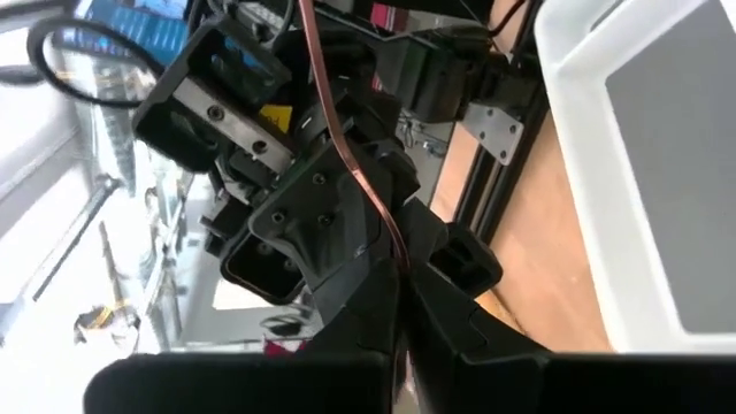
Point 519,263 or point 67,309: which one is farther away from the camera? point 67,309
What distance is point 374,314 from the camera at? about 6.9cm
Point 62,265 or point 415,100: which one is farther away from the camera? point 62,265
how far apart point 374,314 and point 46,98 about 459.0cm
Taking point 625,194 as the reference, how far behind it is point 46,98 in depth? about 310.4cm
